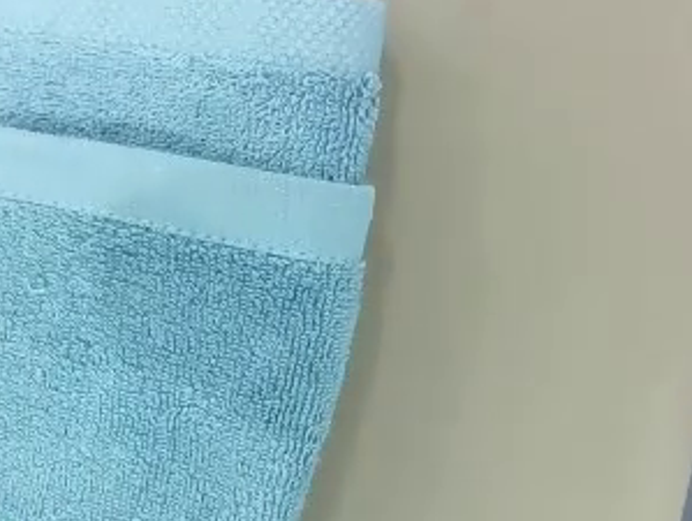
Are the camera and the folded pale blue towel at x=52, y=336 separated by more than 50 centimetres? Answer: no
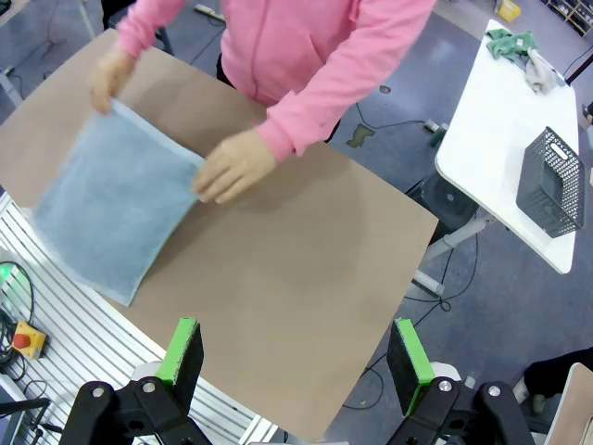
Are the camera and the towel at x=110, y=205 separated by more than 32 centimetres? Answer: yes
